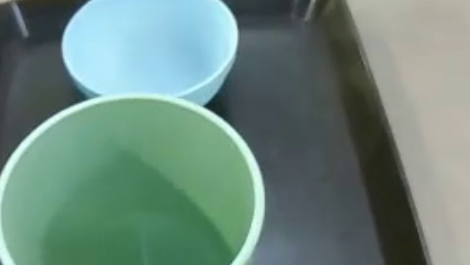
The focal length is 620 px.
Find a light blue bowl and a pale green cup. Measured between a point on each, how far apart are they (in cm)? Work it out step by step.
Light blue bowl: at (160, 36), depth ≈ 41.9 cm
Pale green cup: at (126, 214), depth ≈ 26.4 cm
Difference across the image ≈ 10.5 cm
Depth difference = 41.9 - 26.4 = 15.5 cm
Distance = √(difference across the image² + depth difference²) = √(10.5² + 15.5²) = 18.7 cm
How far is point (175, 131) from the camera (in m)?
0.223
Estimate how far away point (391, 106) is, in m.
0.430
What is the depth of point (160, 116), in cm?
21.9
